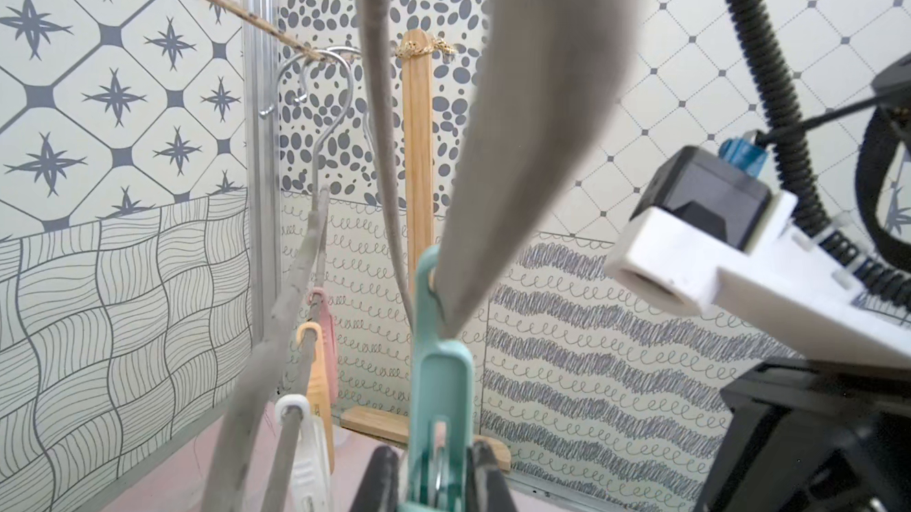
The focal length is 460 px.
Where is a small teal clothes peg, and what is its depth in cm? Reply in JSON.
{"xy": [432, 511], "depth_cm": 7.4}
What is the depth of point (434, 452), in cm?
8.7
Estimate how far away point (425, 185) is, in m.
0.485
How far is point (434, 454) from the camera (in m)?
0.086
